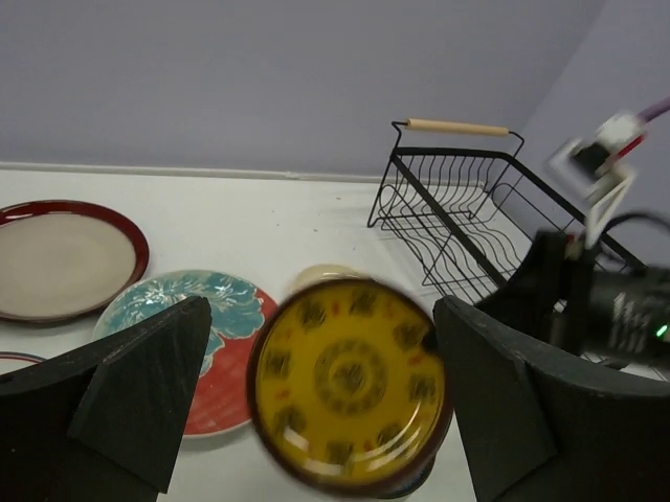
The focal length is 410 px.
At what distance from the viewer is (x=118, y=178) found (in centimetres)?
63.7

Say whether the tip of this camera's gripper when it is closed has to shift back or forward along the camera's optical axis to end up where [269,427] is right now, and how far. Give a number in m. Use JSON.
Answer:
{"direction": "forward", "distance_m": 0.115}

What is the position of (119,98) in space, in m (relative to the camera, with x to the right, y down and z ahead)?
(-0.322, -0.234, 0.599)

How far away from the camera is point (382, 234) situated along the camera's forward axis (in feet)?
2.438

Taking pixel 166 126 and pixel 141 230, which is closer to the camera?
pixel 141 230

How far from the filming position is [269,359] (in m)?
0.281

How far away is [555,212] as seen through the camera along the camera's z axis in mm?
899

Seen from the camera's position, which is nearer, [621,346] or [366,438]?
[621,346]

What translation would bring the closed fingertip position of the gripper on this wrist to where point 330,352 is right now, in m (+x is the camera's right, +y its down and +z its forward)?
(0.000, 0.053, 0.145)

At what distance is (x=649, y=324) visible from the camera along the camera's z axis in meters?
0.223

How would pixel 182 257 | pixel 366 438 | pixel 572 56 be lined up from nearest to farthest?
pixel 366 438, pixel 182 257, pixel 572 56

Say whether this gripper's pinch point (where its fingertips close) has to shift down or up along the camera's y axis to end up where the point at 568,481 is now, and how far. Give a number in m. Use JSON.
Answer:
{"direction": "down", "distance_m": 0.022}

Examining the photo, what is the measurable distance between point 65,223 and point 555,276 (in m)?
0.563

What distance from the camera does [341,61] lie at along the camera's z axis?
0.683 meters

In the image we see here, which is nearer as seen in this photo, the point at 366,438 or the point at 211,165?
the point at 366,438

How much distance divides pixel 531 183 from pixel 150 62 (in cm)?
81.3

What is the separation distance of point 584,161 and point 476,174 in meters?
0.801

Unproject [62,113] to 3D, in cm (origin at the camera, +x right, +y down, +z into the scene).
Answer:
(-39.8, -20.7, 58.4)

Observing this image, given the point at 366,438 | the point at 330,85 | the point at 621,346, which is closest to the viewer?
the point at 621,346

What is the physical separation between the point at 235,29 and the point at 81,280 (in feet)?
1.328

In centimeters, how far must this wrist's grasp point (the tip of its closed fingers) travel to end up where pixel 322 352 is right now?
15.4

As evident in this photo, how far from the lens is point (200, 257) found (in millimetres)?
570

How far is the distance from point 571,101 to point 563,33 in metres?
0.134

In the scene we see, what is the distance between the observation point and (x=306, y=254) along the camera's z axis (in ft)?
2.101

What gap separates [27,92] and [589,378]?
28.03 inches

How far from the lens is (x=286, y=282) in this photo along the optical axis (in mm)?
585

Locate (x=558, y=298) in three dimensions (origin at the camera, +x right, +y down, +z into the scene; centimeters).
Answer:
(13.4, 2.5, 24.7)
